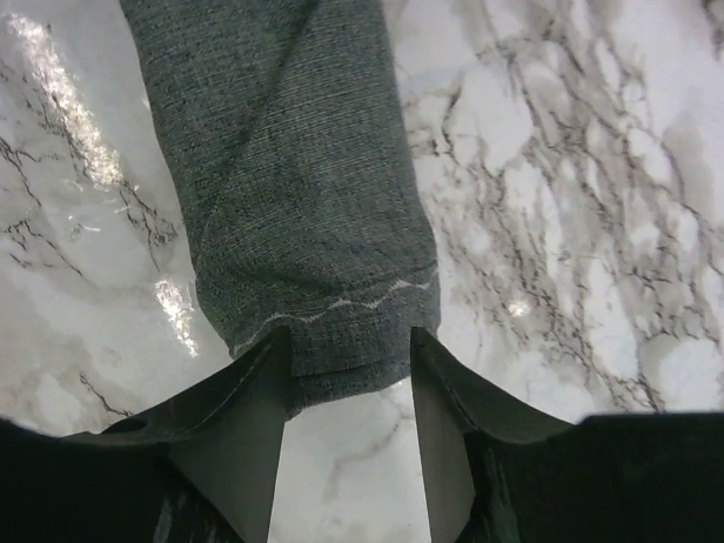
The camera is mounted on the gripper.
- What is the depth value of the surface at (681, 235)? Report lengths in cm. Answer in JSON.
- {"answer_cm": 23.2}
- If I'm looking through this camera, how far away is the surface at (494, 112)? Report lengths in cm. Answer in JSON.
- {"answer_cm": 19.6}
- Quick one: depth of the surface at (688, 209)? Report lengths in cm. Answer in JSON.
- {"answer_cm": 23.0}
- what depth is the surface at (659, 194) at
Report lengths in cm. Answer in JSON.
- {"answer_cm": 22.4}
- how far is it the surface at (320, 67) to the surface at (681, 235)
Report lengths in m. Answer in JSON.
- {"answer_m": 0.201}
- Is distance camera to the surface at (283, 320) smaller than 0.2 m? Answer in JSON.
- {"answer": true}
